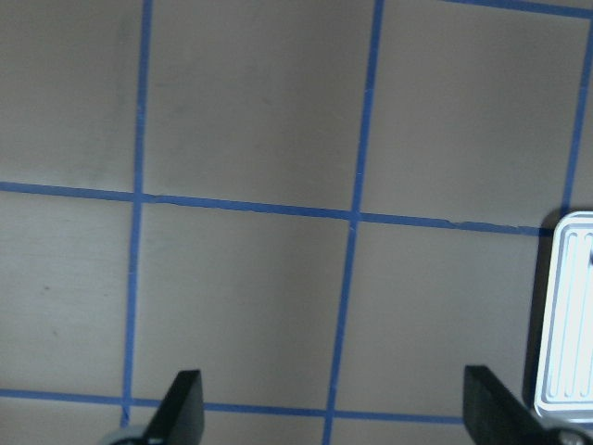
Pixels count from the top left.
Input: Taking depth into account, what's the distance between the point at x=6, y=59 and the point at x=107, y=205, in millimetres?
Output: The Euclidean distance from the point at x=6, y=59 to the point at x=107, y=205 measures 178 mm.
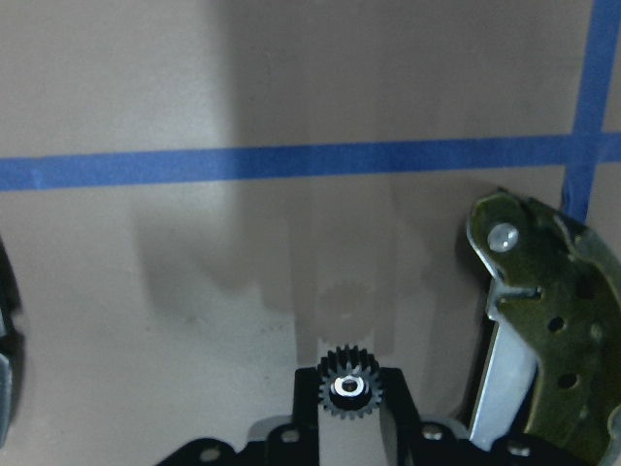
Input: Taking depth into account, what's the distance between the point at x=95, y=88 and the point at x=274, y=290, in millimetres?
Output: The Euclidean distance from the point at x=95, y=88 to the point at x=274, y=290 measures 80 mm.
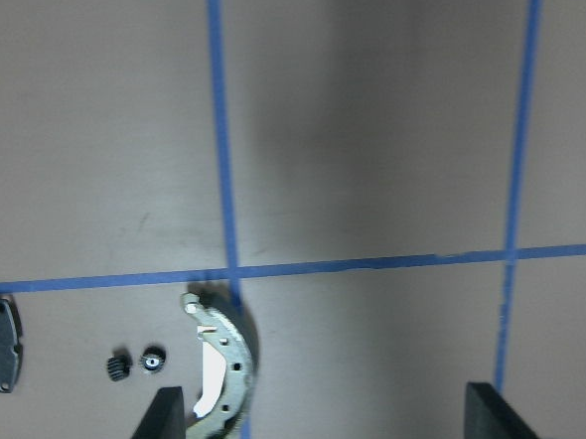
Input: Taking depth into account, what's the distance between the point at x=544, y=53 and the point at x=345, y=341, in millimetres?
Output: The Euclidean distance from the point at x=544, y=53 to the point at x=345, y=341 measures 287 mm.
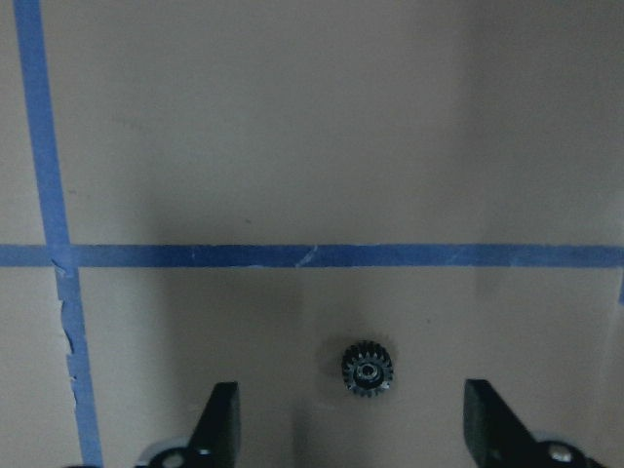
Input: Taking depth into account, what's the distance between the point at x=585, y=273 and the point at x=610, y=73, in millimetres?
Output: The Euclidean distance from the point at x=585, y=273 to the point at x=610, y=73 measures 80 mm.
